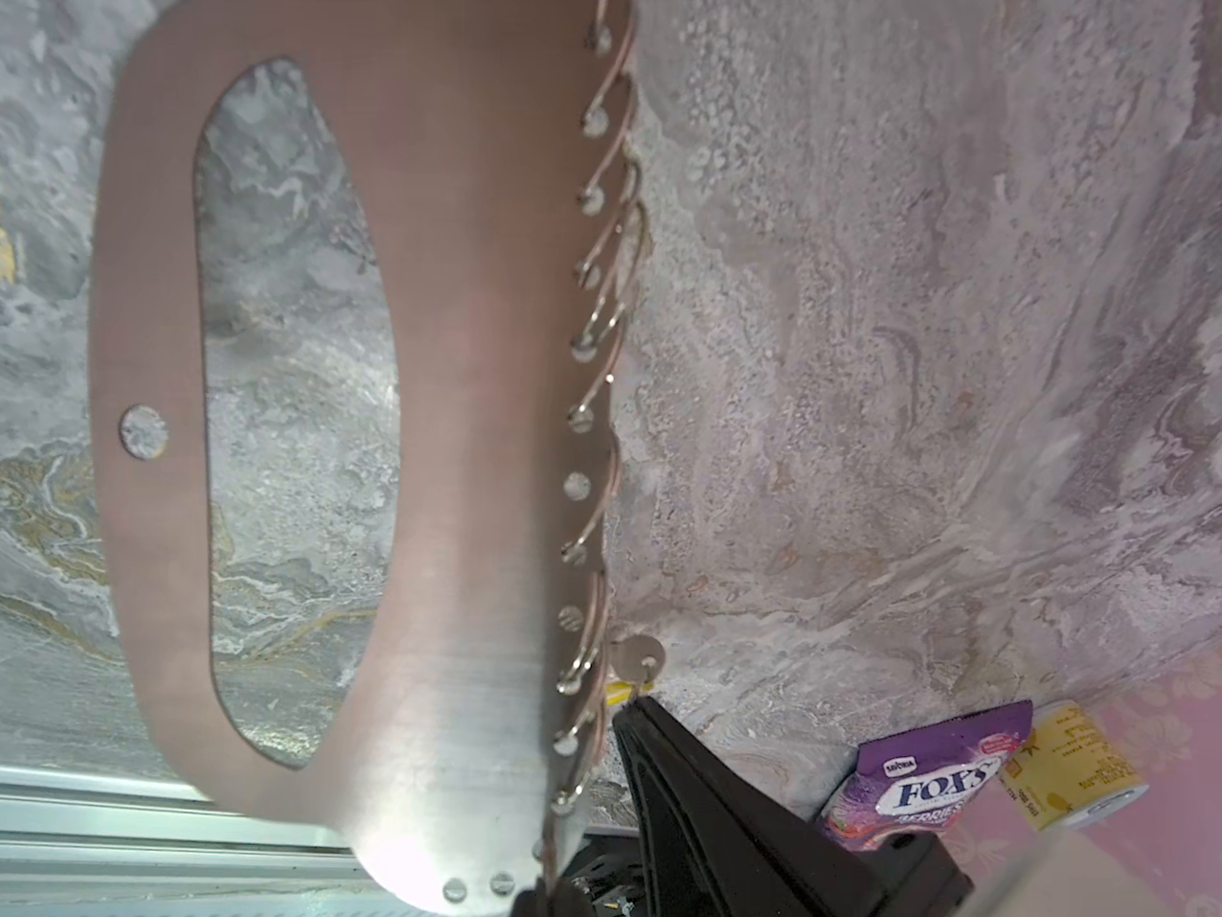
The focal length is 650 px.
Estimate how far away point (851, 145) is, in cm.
13.9
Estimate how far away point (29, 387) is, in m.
0.127
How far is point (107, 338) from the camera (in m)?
0.117
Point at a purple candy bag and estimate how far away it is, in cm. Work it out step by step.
Pixel: (921, 771)
Edge pixels: (824, 807), (1008, 758)
Apparent size = √((1008 - 824)² + (807 - 758)²) = 190 px
True size ≈ 12.7 cm
Depth = focal length · true size / apparent size = 650 · 12.7 / 190 = 43.4 cm
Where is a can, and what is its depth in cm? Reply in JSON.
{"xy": [1069, 780], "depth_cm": 43.3}
